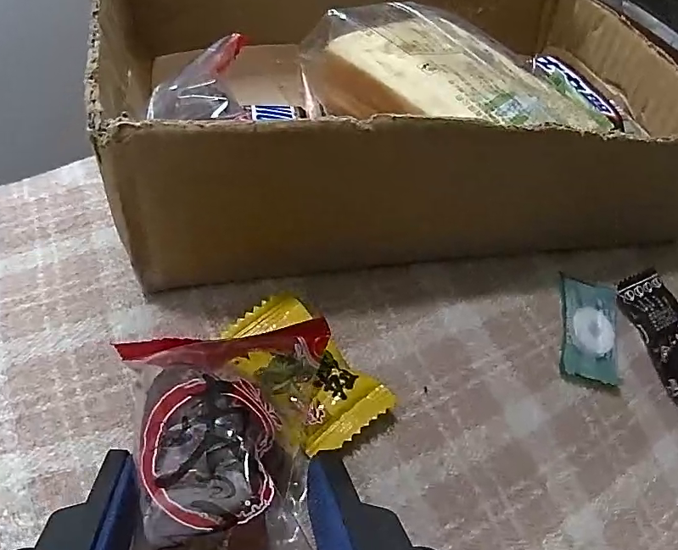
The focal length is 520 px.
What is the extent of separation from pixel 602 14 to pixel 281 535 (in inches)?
11.98

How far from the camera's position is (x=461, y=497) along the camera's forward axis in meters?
0.130

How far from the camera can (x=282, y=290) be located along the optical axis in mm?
165

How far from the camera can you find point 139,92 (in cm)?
20.1

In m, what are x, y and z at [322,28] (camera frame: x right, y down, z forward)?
(-0.003, -0.105, 0.205)

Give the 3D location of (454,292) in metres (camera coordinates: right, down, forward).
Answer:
(0.040, 0.005, 0.176)

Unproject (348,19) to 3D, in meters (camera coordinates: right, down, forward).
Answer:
(0.008, -0.106, 0.200)

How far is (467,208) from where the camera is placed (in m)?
0.159

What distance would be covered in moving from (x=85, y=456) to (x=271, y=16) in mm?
230

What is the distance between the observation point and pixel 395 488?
13.0cm

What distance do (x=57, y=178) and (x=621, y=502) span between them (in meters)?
0.239

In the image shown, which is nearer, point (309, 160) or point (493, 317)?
point (309, 160)

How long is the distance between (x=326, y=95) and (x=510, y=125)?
0.336 ft

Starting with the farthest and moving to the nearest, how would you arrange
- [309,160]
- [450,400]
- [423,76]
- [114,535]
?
1. [423,76]
2. [450,400]
3. [309,160]
4. [114,535]

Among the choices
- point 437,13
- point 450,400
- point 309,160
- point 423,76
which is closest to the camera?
point 309,160

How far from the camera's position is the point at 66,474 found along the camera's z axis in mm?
116

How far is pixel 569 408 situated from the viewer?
6.07 inches

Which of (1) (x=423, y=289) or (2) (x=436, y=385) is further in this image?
(1) (x=423, y=289)

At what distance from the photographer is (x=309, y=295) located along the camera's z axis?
0.542 feet

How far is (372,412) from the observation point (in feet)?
0.440

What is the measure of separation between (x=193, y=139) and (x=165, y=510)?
0.272 feet

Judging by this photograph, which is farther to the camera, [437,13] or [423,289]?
[437,13]

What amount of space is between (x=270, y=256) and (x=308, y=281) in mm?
18
